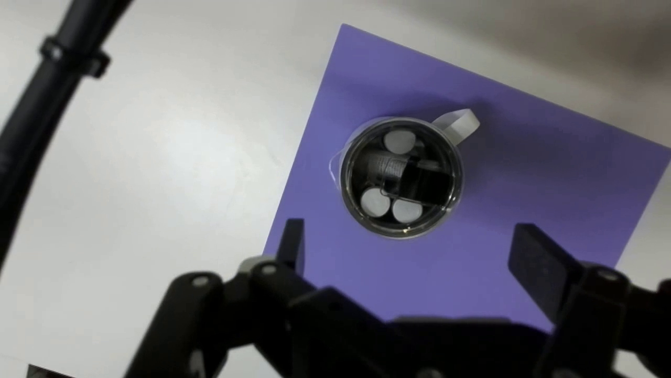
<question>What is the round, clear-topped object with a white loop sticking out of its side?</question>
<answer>a lidded mug or cup</answer>
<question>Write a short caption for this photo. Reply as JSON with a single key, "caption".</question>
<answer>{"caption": "A robot gripper above a round container with a handle on a purple square"}</answer>
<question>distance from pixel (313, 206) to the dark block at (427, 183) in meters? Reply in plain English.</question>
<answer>It comes to 0.139m.</answer>
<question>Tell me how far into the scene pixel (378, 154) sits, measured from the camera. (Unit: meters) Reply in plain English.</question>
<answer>Pixel (378, 154) sits about 0.276m away.</answer>
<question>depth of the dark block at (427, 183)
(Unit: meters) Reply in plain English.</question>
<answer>The depth is 0.272m.</answer>
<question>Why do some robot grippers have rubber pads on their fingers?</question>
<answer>Rubber pads add friction, so the gripper can hold things without them slipping.</answer>
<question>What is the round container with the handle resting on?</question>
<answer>The round container is resting on a flat purple sheet.</answer>
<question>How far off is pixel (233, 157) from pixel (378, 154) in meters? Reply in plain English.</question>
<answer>Straight line: 0.161m.</answer>
